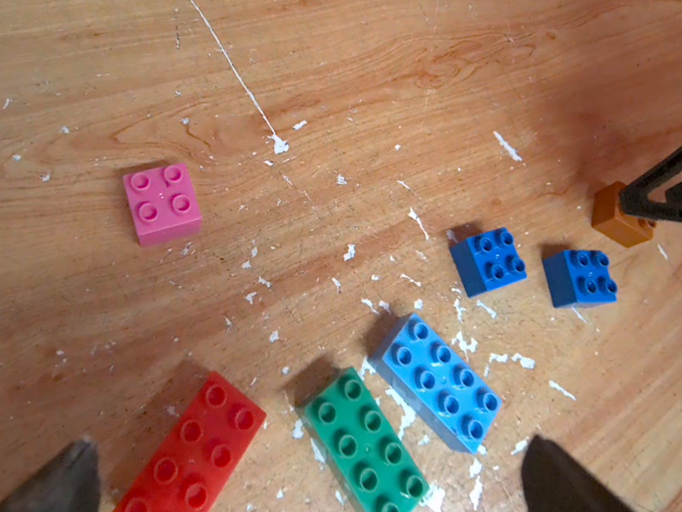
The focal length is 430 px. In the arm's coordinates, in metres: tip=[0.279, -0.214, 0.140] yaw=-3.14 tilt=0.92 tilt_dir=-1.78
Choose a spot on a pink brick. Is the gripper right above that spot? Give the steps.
Pink brick: at (163, 203)
Going straight down, the gripper lands at: (241, 442)
Gap right in the picture: about -0.046 m
Gap up in the picture: about 0.103 m
Picture right, in the arm's axes = (cos(yaw), sin(yaw)) = (cos(-3.14), sin(-3.14)) = (-1.000, -0.002)
Picture up, in the arm's axes = (-sin(yaw), cos(yaw)) = (0.002, -1.000)
Move = gap right * picture right + gap up * picture up = -0.046 * (-1.000, -0.002) + 0.103 * (0.002, -1.000) = (0.046, -0.103) m
Goal = tip + move = (0.279, -0.214) + (0.046, -0.103) = (0.325, -0.317) m
Length of the move = sqrt(0.046^2 + (-0.103)^2) = 0.113 m
Lined up (within 0.02 m)? 0.113 >= 0.02, so no
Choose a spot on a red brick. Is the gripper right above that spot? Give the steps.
Red brick: at (189, 465)
Going straight down, the gripper lands at: (241, 442)
Gap right in the picture: about -0.022 m
Gap up in the picture: about -0.008 m
Picture right, in the arm's axes = (cos(yaw), sin(yaw)) = (cos(-3.14), sin(-3.14)) = (-1.000, -0.002)
Picture up, in the arm's axes = (-sin(yaw), cos(yaw)) = (0.002, -1.000)
Move = gap right * picture right + gap up * picture up = -0.022 * (-1.000, -0.002) + (-0.008) * (0.002, -1.000) = (0.022, 0.008) m
Goal = tip + move = (0.279, -0.214) + (0.022, 0.008) = (0.301, -0.206) m
Length of the move = sqrt(0.022^2 + 0.008^2) = 0.023 m
Lined up (within 0.02 m)? 0.023 >= 0.02, so no
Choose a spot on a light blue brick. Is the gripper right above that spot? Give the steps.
Light blue brick: at (439, 380)
Going straight down, the gripper lands at: (241, 442)
Gap right in the picture: about 0.102 m
Gap up in the picture: about 0.027 m
Picture right, in the arm's axes = (cos(yaw), sin(yaw)) = (cos(-3.14), sin(-3.14)) = (-1.000, -0.002)
Picture up, in the arm's axes = (-sin(yaw), cos(yaw)) = (0.002, -1.000)
Move = gap right * picture right + gap up * picture up = 0.102 * (-1.000, -0.002) + 0.027 * (0.002, -1.000) = (-0.102, -0.027) m
Goal = tip + move = (0.279, -0.214) + (-0.102, -0.027) = (0.177, -0.241) m
Length of the move = sqrt((-0.102)^2 + (-0.027)^2) = 0.106 m
Lined up (within 0.02 m)? 0.106 >= 0.02, so no
